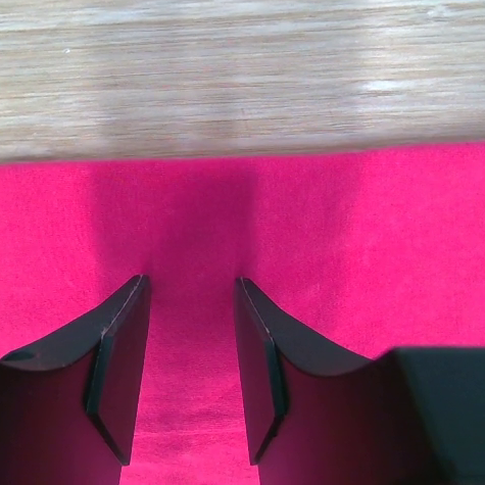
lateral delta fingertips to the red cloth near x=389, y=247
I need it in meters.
0.074 m to the right or so.
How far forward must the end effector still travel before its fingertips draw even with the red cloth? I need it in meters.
0.010 m or so.
